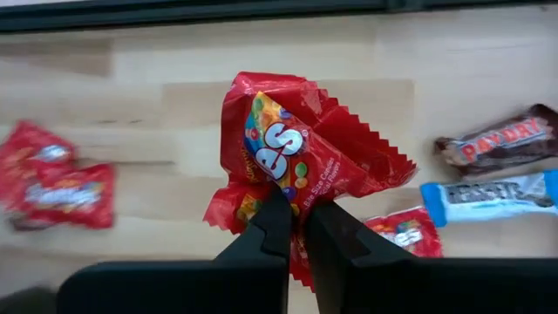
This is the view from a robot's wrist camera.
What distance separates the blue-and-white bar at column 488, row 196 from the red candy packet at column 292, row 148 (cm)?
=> Somewhere around 19.0 cm.
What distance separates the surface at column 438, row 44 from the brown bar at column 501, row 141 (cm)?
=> Somewhere around 8.6 cm.
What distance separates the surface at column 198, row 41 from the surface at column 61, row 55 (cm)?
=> Somewhere around 15.1 cm.
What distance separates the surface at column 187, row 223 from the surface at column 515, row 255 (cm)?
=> Somewhere around 27.4 cm.
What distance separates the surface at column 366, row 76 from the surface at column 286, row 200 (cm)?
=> Somewhere around 17.3 cm.
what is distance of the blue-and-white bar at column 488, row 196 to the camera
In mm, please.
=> Looks like 206 mm.
